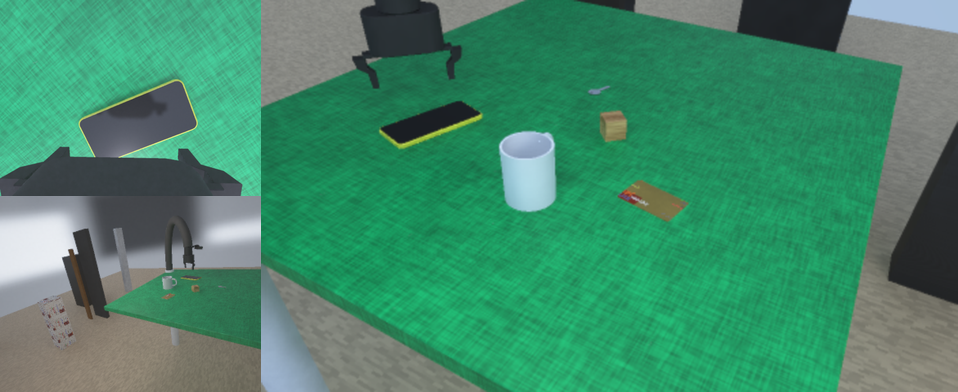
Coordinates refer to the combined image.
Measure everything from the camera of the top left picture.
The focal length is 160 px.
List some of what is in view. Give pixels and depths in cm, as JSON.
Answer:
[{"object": "phone", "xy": [140, 120], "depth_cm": 22.0}]

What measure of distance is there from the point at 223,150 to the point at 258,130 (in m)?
0.055

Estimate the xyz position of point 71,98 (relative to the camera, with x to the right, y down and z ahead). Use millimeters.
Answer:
(-83, 0, 225)

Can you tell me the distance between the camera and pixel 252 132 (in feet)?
0.745

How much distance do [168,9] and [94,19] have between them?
9.5 cm

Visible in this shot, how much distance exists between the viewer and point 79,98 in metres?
0.225

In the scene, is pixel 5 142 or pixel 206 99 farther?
pixel 5 142

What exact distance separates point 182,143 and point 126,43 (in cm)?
16.2

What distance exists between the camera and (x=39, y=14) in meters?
0.206

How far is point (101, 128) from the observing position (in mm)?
223

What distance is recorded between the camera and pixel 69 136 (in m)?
0.236

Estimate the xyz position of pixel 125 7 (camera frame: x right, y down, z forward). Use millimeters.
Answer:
(-6, -114, 202)

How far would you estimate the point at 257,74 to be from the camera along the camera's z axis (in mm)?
212

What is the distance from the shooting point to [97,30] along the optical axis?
0.208 m

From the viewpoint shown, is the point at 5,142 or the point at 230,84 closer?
the point at 230,84

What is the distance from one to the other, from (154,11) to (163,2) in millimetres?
14

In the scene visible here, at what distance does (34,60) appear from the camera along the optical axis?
21.7 centimetres
